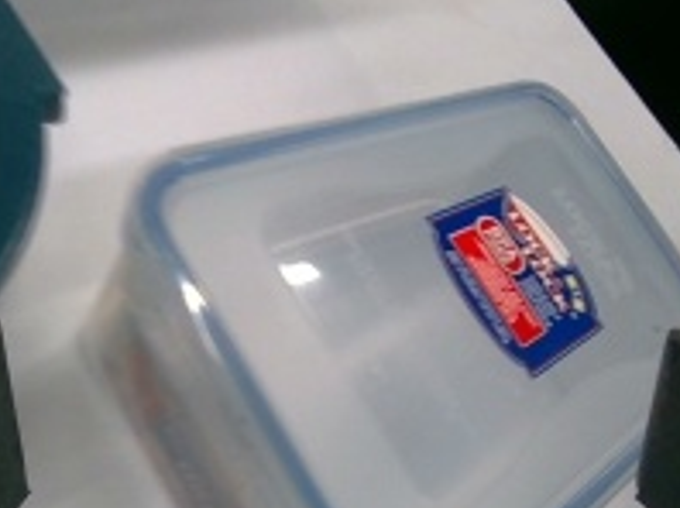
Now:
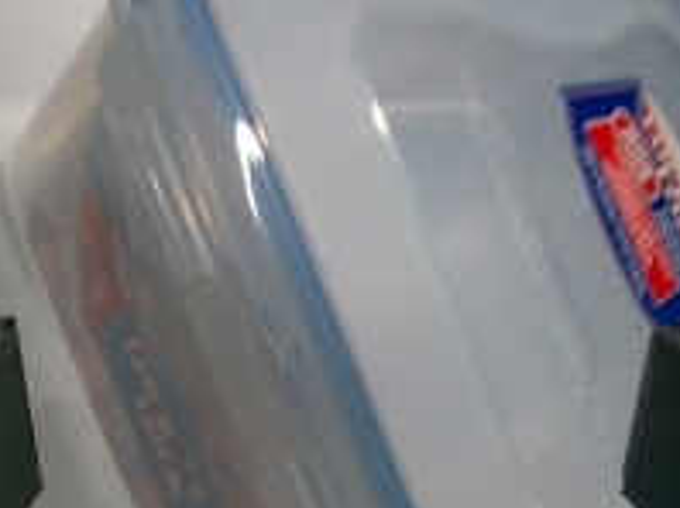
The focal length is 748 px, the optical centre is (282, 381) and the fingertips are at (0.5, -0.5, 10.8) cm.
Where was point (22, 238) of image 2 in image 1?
[100, 375]
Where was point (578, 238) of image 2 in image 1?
[446, 316]
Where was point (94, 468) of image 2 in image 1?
out of view
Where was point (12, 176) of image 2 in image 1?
[87, 337]
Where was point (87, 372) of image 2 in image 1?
[149, 452]
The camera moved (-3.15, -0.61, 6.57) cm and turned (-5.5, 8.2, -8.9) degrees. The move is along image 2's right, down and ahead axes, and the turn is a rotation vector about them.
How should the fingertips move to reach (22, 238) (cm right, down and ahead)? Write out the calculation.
Match in image 1: (100, 375)
Lens distortion: small
Without the rotation = (100, 375) rotated by (5.5, -8.2, 8.9) degrees = (-11, 263)
Parallax in x = -11 − 22 = -33 px
Pixels from centre = -11 − 282 = -293 px
Depth = (focal length × move right − pixels from centre × move ahead) ÷ parallax = (748 × (-3.15) − (-293) × 6.57) ÷ (-33) = (-2356.2 − (-1925.01)) ÷ (-33) = -431.19 ÷ (-33) = 13.1 cm
Right of the camera = (x − centre x) × depth ÷ focal length = (22 − 282) × 13.1 ÷ 748 = -4.6 cm
Down from the camera = (y − centre y) × depth ÷ focal length = (238 − 381) × 13.1 ÷ 748 = -2.5 cm
Offset = (right, down, depth) − fingertips = (-4.6, -2.5, 13.1) − (0.5, -0.5, 10.8) = (-5.1, -2.0, 2.3) cm
Is that point where the fingertips would close? no
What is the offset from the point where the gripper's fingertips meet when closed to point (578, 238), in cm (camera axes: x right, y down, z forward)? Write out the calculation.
Match in image 1: (446, 316)
Lens distortion: small
Without the rotation = (446, 316) rotated by (5.5, -8.2, 8.9) degrees = (352, 263)
Parallax in x = 352 − 578 = -226 px
Pixels from centre = 352 − 282 = 70 px
Depth = (focal length × move right − pixels from centre × move ahead) ÷ parallax = (748 × (-3.15) − 70 × 6.57) ÷ (-226) = (-2356.2 − 459.9) ÷ (-226) = -2816.1 ÷ (-226) = 12.5 cm
Right of the camera = (x − centre x) × depth ÷ focal length = (578 − 282) × 12.5 ÷ 748 = 4.9 cm
Down from the camera = (y − centre y) × depth ÷ focal length = (238 − 381) × 12.5 ÷ 748 = -2.4 cm
Offset = (right, down, depth) − fingertips = (4.9, -2.4, 12.5) − (0.5, -0.5, 10.8) = (4.4, -1.9, 1.7) cm
Is that point where the fingertips would close? no
